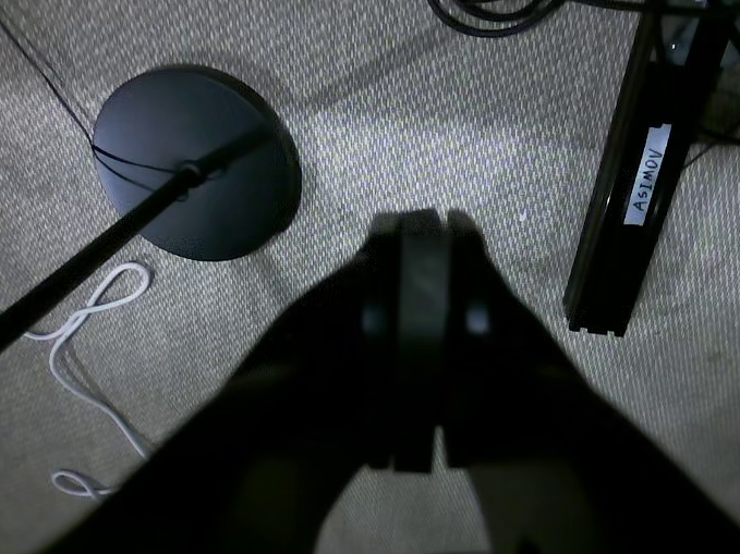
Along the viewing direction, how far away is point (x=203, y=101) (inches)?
~10.6 inches.
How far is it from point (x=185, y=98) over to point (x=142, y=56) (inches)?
~1.1 inches.
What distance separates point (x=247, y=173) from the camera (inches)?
~11.0 inches.
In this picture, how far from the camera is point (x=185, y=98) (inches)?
~10.7 inches.
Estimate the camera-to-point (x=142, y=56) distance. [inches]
~10.8 inches.
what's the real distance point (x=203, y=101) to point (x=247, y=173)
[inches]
~1.4 inches.
